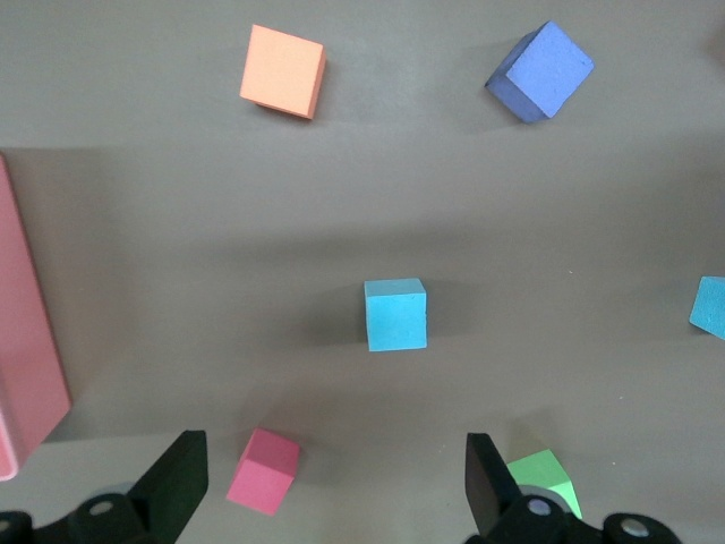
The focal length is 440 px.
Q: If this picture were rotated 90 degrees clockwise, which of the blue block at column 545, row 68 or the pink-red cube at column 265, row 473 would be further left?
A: the pink-red cube
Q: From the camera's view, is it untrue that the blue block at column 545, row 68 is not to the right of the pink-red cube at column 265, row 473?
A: yes
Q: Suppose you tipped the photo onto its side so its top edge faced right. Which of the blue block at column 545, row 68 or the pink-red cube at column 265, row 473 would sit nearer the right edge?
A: the blue block
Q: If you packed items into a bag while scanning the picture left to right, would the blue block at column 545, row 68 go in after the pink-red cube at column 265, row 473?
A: yes
